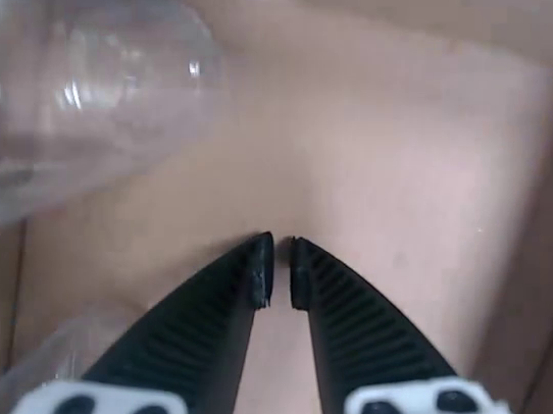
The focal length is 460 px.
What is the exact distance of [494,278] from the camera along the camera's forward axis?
142mm

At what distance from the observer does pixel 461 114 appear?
0.440 feet

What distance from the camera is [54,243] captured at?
0.15 metres

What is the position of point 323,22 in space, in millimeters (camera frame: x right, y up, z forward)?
(14, 54, 134)

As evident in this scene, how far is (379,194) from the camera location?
141mm

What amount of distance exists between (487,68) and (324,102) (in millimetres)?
47

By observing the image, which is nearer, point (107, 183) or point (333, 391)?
point (333, 391)

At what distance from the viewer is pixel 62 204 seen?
0.15 metres

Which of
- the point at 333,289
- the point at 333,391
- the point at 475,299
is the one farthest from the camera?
the point at 475,299

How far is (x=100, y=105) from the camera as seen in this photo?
5.70 inches

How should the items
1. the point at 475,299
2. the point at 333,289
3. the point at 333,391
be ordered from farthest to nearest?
the point at 475,299 > the point at 333,289 > the point at 333,391

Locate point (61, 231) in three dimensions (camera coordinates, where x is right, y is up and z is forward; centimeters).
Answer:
(-7.0, -0.8, 15.4)

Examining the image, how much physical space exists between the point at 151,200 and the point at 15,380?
3.19 inches

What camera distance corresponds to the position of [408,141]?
137 mm

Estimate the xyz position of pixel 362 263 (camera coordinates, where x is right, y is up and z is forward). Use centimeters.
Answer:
(2.7, -1.8, 14.6)

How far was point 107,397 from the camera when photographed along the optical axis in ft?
0.26

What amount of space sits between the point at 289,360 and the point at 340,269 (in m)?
0.05

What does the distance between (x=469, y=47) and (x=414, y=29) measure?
17mm

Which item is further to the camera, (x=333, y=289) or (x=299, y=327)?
(x=299, y=327)

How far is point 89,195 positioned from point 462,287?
0.399 ft

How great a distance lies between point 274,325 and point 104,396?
0.266 ft

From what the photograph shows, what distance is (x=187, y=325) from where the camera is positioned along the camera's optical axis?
101mm

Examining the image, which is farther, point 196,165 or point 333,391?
point 196,165
